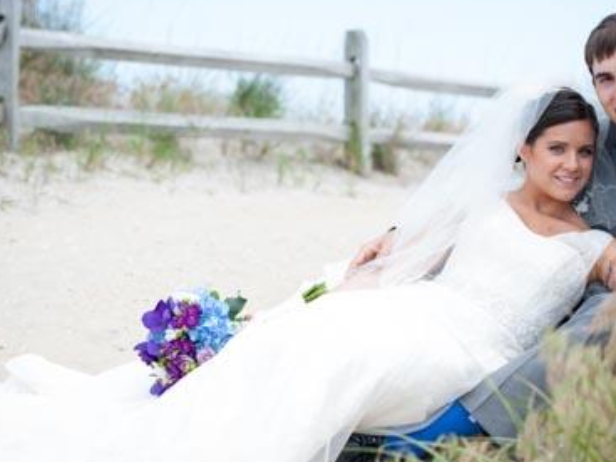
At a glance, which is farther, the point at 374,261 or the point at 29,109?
the point at 29,109

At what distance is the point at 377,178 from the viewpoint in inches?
518

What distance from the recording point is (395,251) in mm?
4714

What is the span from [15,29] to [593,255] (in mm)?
7349

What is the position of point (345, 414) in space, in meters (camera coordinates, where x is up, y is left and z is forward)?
(-0.65, -0.13, 3.94)

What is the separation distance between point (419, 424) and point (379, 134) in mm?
9314

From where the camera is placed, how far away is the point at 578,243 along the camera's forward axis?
424 centimetres

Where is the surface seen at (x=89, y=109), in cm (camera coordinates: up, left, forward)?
(115, 208, 1072)

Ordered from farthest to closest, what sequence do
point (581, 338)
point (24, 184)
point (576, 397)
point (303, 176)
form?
point (303, 176), point (24, 184), point (581, 338), point (576, 397)

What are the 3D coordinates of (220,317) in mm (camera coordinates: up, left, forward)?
(-373, 379, 4811)

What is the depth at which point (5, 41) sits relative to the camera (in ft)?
33.6

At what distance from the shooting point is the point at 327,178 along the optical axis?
12389mm

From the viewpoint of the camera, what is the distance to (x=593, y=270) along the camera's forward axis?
13.7ft

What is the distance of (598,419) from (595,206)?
2.07m

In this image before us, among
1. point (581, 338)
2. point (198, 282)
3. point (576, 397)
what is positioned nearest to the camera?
point (576, 397)

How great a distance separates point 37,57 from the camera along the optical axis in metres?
11.7

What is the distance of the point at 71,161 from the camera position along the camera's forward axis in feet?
34.6

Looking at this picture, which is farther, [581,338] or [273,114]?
[273,114]

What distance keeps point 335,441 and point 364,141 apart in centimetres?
915

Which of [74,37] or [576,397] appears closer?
[576,397]

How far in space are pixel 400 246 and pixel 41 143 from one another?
267 inches

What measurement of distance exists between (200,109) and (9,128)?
8.27ft

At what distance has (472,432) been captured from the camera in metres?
4.16
